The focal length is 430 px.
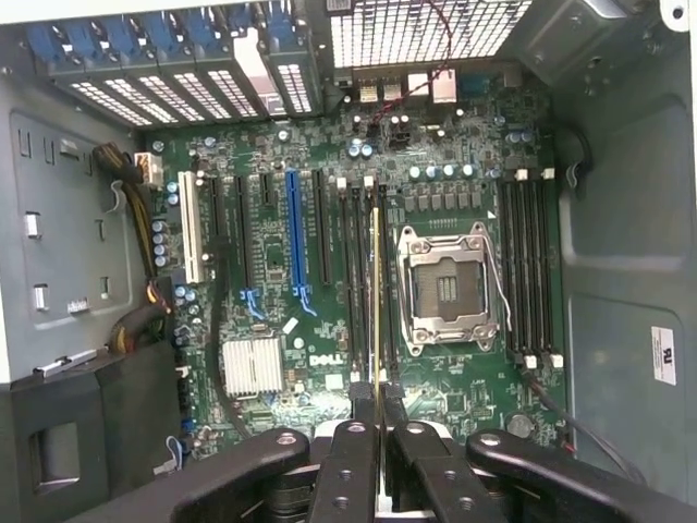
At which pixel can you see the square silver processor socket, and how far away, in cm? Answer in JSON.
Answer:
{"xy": [450, 287], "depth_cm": 34.0}

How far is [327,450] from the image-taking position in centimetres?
10.5

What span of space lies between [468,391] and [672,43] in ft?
0.850

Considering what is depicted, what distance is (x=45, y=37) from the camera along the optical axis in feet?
0.715

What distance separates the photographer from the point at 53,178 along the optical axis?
0.243 m

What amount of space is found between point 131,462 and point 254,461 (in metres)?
0.212

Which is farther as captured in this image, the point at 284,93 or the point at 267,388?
the point at 267,388

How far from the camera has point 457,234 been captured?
1.119 feet

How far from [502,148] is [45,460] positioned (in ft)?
1.176

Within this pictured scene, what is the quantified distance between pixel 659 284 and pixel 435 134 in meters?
0.186

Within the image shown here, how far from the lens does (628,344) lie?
265 mm

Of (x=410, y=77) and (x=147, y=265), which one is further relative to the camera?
(x=147, y=265)

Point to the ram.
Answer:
(377, 293)

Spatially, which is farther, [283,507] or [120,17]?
[120,17]

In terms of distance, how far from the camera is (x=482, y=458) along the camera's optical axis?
0.095 metres

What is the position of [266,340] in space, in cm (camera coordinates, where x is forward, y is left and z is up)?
(34.0, 6.4, -5.8)

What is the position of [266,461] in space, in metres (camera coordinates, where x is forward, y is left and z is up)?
(0.091, 0.017, -0.042)

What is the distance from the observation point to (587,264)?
1.012ft

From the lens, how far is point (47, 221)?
236 mm
